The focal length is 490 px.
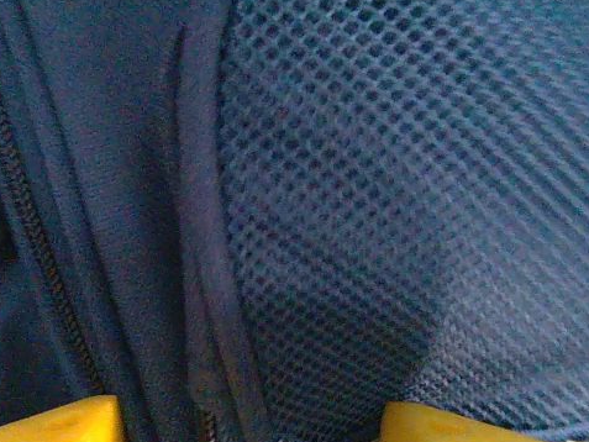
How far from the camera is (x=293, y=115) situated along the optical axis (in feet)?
0.301

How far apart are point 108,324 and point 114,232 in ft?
0.067

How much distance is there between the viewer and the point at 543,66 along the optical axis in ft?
0.284

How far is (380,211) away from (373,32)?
32 millimetres

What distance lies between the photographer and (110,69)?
0.323 feet

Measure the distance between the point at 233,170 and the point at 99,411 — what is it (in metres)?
0.049

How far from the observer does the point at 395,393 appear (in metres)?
0.092

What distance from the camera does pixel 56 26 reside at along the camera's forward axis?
0.094 m

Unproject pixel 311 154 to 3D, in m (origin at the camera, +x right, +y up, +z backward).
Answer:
(0.003, 0.012, -0.093)

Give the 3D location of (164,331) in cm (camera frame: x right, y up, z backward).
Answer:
(-2.8, -2.4, -10.3)

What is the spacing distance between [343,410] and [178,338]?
0.127 ft

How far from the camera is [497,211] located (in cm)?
8.4

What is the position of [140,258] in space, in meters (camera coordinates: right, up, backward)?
(-0.033, -0.008, -0.102)

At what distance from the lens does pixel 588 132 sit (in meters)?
0.083

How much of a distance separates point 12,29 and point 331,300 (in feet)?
0.272

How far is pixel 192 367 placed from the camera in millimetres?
98

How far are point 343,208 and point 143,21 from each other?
2.17 inches

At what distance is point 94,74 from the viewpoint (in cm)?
9.8
